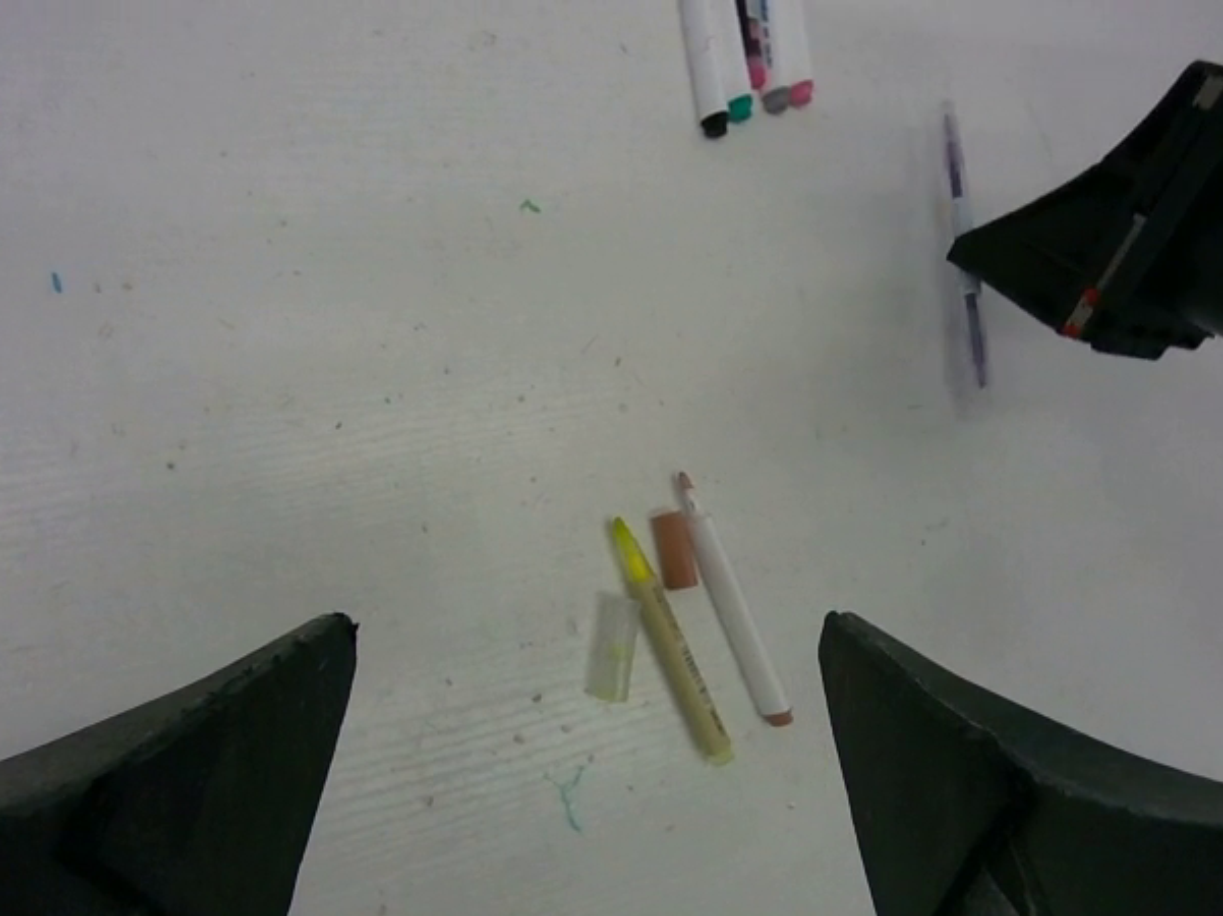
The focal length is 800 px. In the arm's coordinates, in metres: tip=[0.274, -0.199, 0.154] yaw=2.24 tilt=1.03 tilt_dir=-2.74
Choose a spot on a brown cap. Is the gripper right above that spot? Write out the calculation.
Brown cap: at (674, 548)
Spot straight below the gripper: (446, 612)
Offset right in the image ~ 0.087 m
Offset up in the image ~ 0.024 m
Image right, in the arm's axes = (cos(yaw), sin(yaw)) = (cos(2.24), sin(2.24)) = (-0.620, 0.784)
Image up, in the arm's axes = (-sin(yaw), cos(yaw)) = (-0.784, -0.620)
Move = offset right * image right + offset up * image up = 0.087 * (-0.620, 0.784) + 0.024 * (-0.784, -0.620) = (-0.073, 0.053) m
Goal = tip + move = (0.274, -0.199) + (-0.073, 0.053) = (0.201, -0.146) m
Length of the move = sqrt((-0.073)**2 + 0.053**2) = 0.090 m
Lined up (within 0.02 m)? 0.090 >= 0.02, so no
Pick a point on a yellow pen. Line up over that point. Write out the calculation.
Yellow pen: at (674, 648)
Spot straight below the gripper: (446, 612)
Offset right in the image ~ 0.087 m
Offset up in the image ~ -0.014 m
Image right, in the arm's axes = (cos(yaw), sin(yaw)) = (cos(2.24), sin(2.24)) = (-0.620, 0.784)
Image up, in the arm's axes = (-sin(yaw), cos(yaw)) = (-0.784, -0.620)
Move = offset right * image right + offset up * image up = 0.087 * (-0.620, 0.784) + (-0.014) * (-0.784, -0.620) = (-0.043, 0.077) m
Goal = tip + move = (0.274, -0.199) + (-0.043, 0.077) = (0.231, -0.122) m
Length of the move = sqrt((-0.043)**2 + 0.077**2) = 0.088 m
Already lined up (within 0.02 m)? 0.088 >= 0.02, so no
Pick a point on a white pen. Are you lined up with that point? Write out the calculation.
White pen: at (733, 615)
Spot straight below the gripper: (446, 612)
Offset right in the image ~ 0.116 m
Offset up in the image ~ -0.002 m
Image right, in the arm's axes = (cos(yaw), sin(yaw)) = (cos(2.24), sin(2.24)) = (-0.620, 0.784)
Image up, in the arm's axes = (-sin(yaw), cos(yaw)) = (-0.784, -0.620)
Move = offset right * image right + offset up * image up = 0.116 * (-0.620, 0.784) + (-0.002) * (-0.784, -0.620) = (-0.070, 0.092) m
Goal = tip + move = (0.274, -0.199) + (-0.070, 0.092) = (0.204, -0.107) m
Length of the move = sqrt((-0.070)**2 + 0.092**2) = 0.116 m
Lined up (within 0.02 m)? 0.116 >= 0.02, so no
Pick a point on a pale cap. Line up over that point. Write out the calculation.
Pale cap: at (615, 648)
Spot straight below the gripper: (446, 612)
Offset right in the image ~ 0.065 m
Offset up in the image ~ -0.014 m
Image right, in the arm's axes = (cos(yaw), sin(yaw)) = (cos(2.24), sin(2.24)) = (-0.620, 0.784)
Image up, in the arm's axes = (-sin(yaw), cos(yaw)) = (-0.784, -0.620)
Move = offset right * image right + offset up * image up = 0.065 * (-0.620, 0.784) + (-0.014) * (-0.784, -0.620) = (-0.029, 0.060) m
Goal = tip + move = (0.274, -0.199) + (-0.029, 0.060) = (0.245, -0.139) m
Length of the move = sqrt((-0.029)**2 + 0.060**2) = 0.067 m
Already lined up (within 0.02 m)? 0.067 >= 0.02, so no
